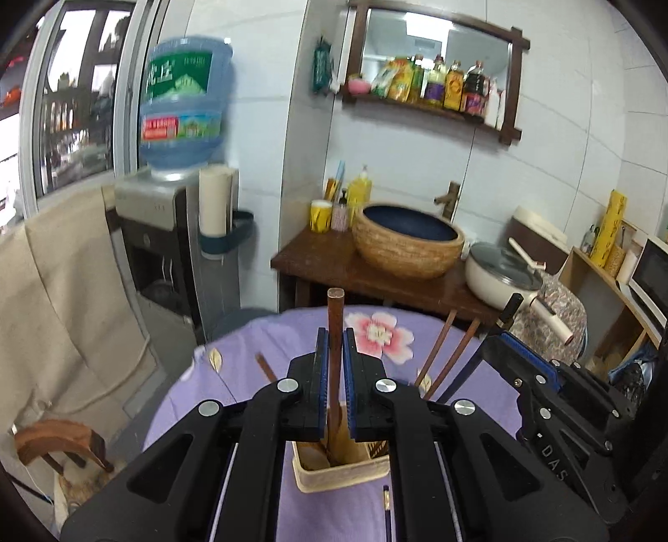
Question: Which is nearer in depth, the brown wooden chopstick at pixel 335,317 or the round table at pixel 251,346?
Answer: the brown wooden chopstick

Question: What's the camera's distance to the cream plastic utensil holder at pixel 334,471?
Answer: 17.7 cm

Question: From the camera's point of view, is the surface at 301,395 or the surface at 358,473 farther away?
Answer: the surface at 358,473

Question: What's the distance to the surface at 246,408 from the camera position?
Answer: 6.8 cm

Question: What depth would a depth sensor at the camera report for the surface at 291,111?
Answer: 62.5 cm

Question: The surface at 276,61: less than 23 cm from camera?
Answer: no

